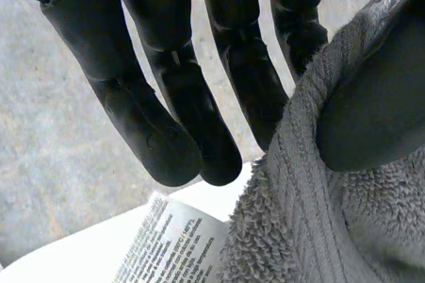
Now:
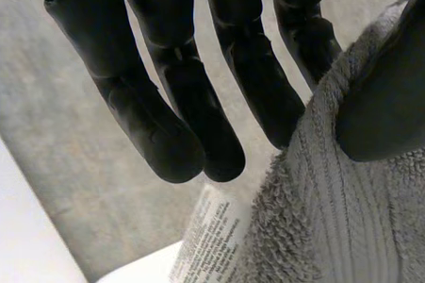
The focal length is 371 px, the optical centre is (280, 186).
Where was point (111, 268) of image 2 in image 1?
[33, 247]
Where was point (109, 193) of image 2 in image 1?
[30, 156]
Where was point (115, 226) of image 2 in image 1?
[37, 197]
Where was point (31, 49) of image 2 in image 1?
out of view
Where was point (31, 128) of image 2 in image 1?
out of view
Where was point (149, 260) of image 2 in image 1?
[79, 237]
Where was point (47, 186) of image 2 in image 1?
out of view
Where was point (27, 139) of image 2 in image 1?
out of view
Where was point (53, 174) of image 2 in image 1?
out of view
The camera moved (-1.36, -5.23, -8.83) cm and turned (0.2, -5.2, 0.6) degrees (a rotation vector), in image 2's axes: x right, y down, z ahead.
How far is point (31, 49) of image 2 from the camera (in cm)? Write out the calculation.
In image 1: out of view, so can't triangulate
Estimated depth: about 58.5 cm
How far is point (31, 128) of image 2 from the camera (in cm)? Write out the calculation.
In image 1: out of view, so can't triangulate
Estimated depth: about 60.9 cm
